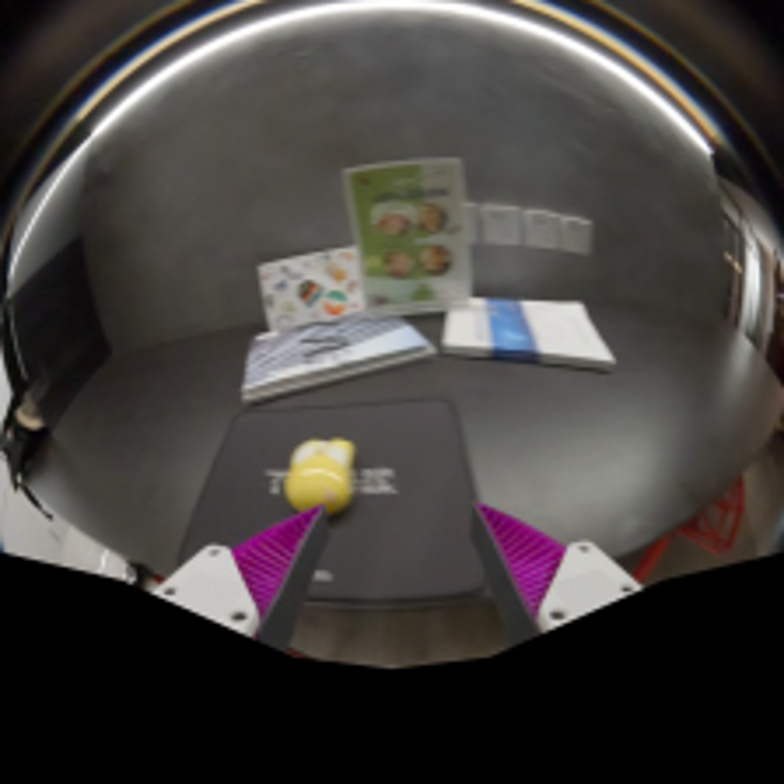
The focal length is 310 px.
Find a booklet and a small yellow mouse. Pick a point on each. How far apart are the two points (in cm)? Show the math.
Booklet: at (337, 355), depth: about 48.6 cm
Small yellow mouse: at (323, 470), depth: about 25.8 cm
Gap in the image plane: about 13.1 cm
Depth gap = 48.6 - 25.8 = 22.8 cm
Straight-line distance = sqrt(gap in the image plane^2 + depth gap^2) = sqrt(13.1^2 + 22.8^2) = 26.3 cm
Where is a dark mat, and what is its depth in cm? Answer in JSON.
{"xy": [369, 463], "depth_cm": 31.6}
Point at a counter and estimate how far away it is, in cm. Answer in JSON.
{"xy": [141, 386], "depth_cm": 49.0}
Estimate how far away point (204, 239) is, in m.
0.55
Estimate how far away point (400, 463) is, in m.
0.31
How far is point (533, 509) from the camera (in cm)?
25.5
